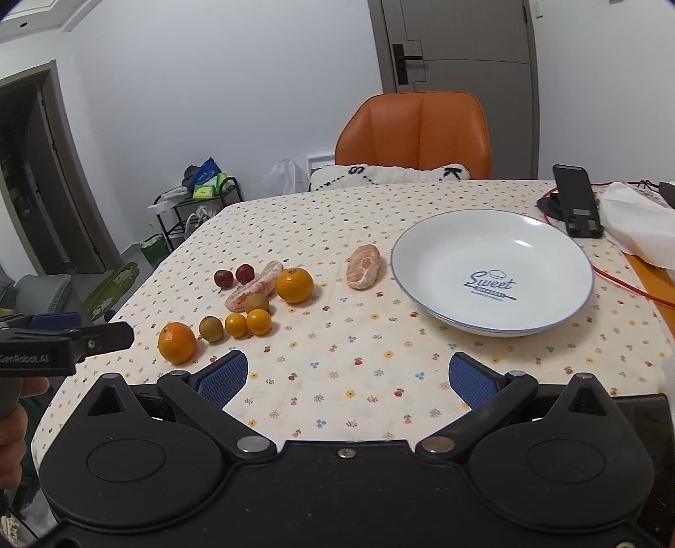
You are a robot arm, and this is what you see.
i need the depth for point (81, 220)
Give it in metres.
2.00m.
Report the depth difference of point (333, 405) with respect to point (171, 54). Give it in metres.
-1.18m.
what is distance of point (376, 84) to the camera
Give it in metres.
1.46m.
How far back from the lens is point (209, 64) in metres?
1.45m.
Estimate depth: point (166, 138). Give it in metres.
1.77m.
